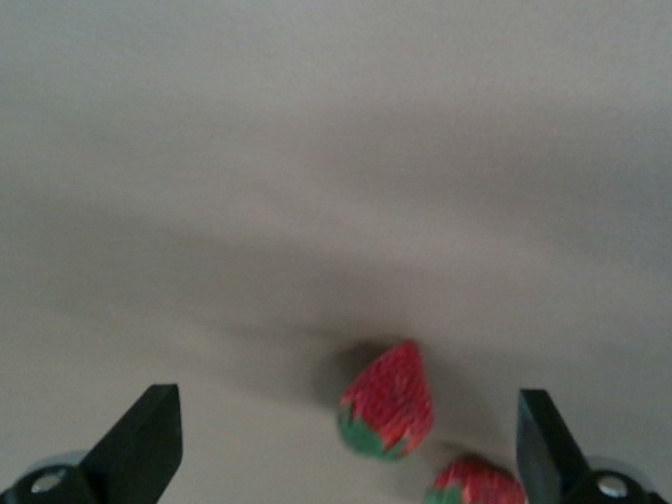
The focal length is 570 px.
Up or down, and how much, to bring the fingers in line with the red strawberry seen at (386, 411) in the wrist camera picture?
down 1.3 cm

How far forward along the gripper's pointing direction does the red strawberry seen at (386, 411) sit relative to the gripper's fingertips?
1.7 cm

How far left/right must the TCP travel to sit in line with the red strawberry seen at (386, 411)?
right 0.9 cm

